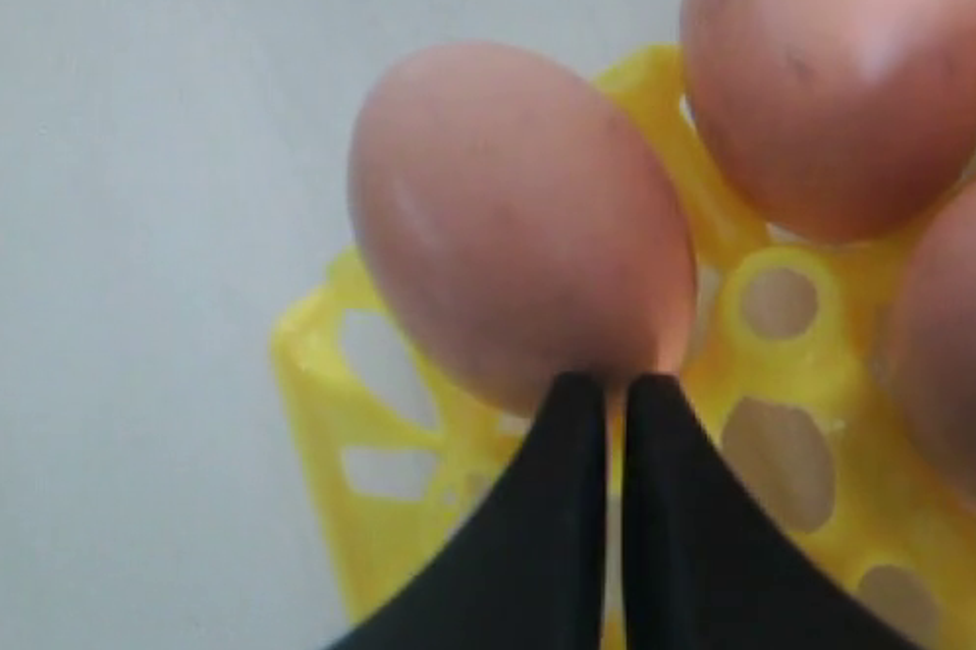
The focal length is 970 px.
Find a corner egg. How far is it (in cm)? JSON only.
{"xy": [509, 211], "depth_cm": 11.1}
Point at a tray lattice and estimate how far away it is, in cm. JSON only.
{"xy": [332, 370], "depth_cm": 15.8}
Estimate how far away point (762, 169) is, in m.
0.12
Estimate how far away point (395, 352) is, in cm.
19.6
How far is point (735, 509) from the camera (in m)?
0.09
